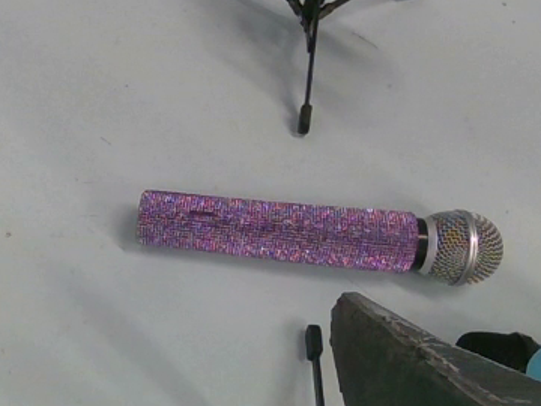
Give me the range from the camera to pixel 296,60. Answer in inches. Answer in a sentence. From where the picture was taken, pixel 296,60 is about 21.9 in away.
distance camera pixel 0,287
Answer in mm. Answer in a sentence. Pixel 0,287 appears at a camera distance of 413 mm.
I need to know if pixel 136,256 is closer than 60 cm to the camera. Yes
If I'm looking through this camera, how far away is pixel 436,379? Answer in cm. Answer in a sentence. Looking through the camera, pixel 436,379 is about 10.1 cm away.
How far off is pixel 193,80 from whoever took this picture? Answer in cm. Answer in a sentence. Pixel 193,80 sits 52.8 cm from the camera.
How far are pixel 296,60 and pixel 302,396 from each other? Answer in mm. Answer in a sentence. Pixel 302,396 lies at a distance from pixel 296,60 of about 278 mm.
